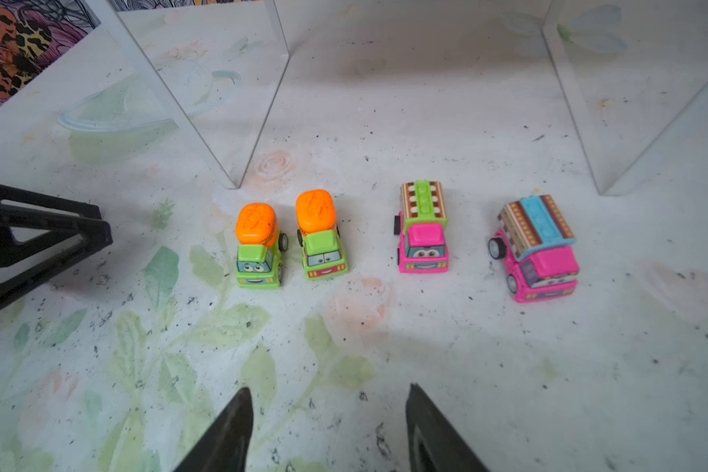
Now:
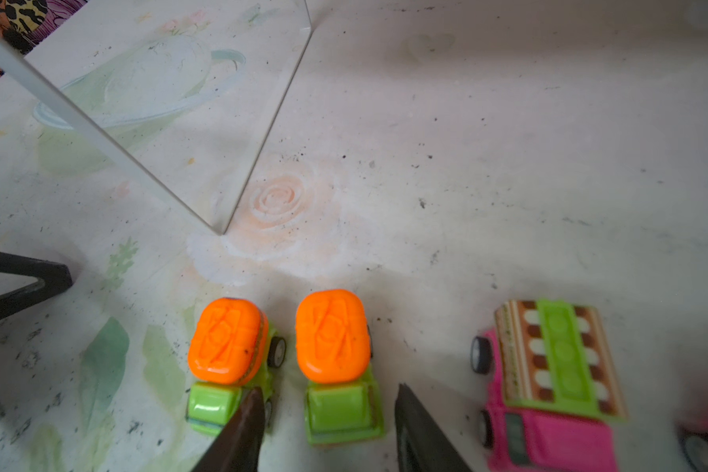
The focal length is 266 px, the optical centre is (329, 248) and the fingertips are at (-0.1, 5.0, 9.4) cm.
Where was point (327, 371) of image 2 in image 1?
[314, 223]
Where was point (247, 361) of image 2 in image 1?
[269, 230]
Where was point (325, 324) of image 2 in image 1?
[312, 202]
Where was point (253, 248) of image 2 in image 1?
[260, 194]
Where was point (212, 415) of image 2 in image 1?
[251, 260]
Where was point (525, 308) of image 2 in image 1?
[408, 185]
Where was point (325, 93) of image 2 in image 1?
[301, 98]
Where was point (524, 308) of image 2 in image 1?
[408, 185]
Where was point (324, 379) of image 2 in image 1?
[312, 228]
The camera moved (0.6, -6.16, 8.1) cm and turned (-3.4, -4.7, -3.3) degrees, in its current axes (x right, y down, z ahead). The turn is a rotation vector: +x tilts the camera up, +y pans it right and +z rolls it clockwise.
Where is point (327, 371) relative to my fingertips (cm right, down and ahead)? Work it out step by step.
Match in image 1: (314, 223)
Lens distortion: small
Corrected for the turn = (314, 223) rotated by (3.4, 4.7, 3.3) degrees = (338, 207)
Disparity in y = 207 - 371 = -164 px
Pixels from centre = 207 - 248 = -41 px
Depth = (focal length · move down - pixels from centre · move ahead) / disparity = (266 · (-6.16) - (-41) · 8.1) / (-164) = (-1638.56 - (-332.1)) / (-164) = -1306.46 / (-164) = 8.0 cm
Right of the camera ≈ -0.1 cm
Down from the camera ≈ 3.4 cm
From the fingertips = (right, down, depth) - fingertips = (-0.1, 3.4, 8.0) - (-0.1, 5.0, 9.4) = (0.0, -1.6, -1.4) cm
Would the fingertips close on that exact spot? no
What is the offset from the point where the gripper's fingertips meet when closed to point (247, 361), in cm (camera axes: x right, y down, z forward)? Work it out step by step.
Match in image 1: (269, 230)
Lens distortion: small
Corrected for the turn = (269, 230) rotated by (3.4, 4.7, 3.3) degrees = (293, 212)
Disparity in y = 212 - 361 = -149 px
Pixels from centre = 212 - 248 = -36 px
Depth = (focal length · move down - pixels from centre · move ahead) / disparity = (266 · (-6.16) - (-36) · 8.1) / (-149) = (-1638.56 - (-291.6)) / (-149) = -1346.96 / (-149) = 9.0 cm
Right of the camera ≈ -2.8 cm
Down from the camera ≈ 3.6 cm
From the fingertips = (right, down, depth) - fingertips = (-2.8, 3.6, 9.0) - (-0.1, 5.0, 9.4) = (-2.7, -1.4, -0.4) cm
Would the fingertips close on that exact spot? maybe
